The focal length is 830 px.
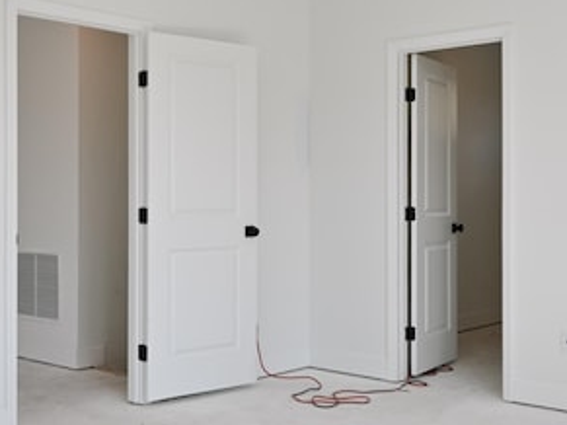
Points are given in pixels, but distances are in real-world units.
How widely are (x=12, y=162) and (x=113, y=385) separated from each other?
1635 mm

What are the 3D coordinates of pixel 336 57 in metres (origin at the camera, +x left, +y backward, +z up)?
(-0.34, -5.43, 1.01)

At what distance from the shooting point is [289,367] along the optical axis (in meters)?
5.42

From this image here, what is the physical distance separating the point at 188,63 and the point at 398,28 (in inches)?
53.0

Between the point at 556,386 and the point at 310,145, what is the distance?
216 cm

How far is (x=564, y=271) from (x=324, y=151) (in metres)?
1.76

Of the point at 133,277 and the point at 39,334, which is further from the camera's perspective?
the point at 39,334

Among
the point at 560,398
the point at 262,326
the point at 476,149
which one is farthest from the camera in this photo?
the point at 476,149

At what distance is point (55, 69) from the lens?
5562mm

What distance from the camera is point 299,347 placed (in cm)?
550

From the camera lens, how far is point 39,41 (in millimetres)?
5669

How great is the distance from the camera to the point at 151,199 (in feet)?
14.9

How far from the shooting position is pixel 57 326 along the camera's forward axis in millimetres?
5573

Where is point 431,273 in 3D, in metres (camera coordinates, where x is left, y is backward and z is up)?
(-0.96, -5.39, -0.39)

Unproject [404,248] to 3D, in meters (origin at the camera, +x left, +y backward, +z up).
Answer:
(-0.75, -5.19, -0.22)

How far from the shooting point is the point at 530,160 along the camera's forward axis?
15.0ft

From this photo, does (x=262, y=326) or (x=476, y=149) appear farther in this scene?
(x=476, y=149)

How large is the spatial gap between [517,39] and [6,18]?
2.69m

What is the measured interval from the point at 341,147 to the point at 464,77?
6.92 ft

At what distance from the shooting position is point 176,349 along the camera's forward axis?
4652 millimetres

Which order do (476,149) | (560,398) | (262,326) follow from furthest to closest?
(476,149) → (262,326) → (560,398)

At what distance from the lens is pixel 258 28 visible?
525 cm

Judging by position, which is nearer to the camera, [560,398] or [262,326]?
[560,398]
